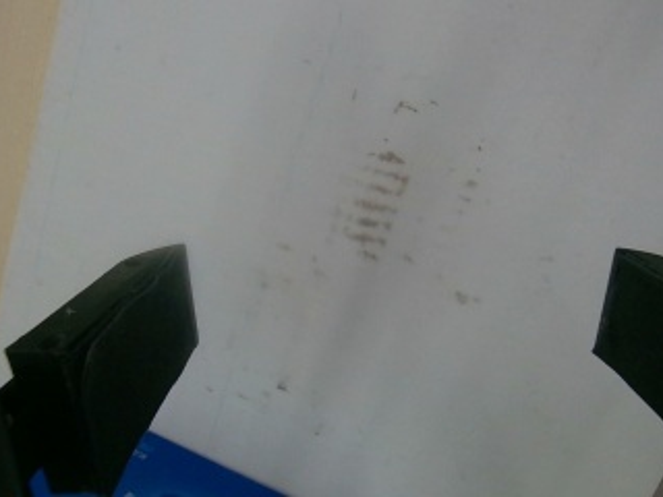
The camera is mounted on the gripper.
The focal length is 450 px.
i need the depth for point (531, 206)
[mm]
Around 278 mm.
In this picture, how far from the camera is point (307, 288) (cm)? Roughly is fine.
Maybe 32 cm.
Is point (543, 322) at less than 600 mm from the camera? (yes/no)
Yes.
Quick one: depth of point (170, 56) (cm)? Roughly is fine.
32 cm.
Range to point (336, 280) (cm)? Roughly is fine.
Point (336, 280) sits about 31 cm away.
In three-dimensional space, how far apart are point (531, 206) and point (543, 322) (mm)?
75 mm or so.
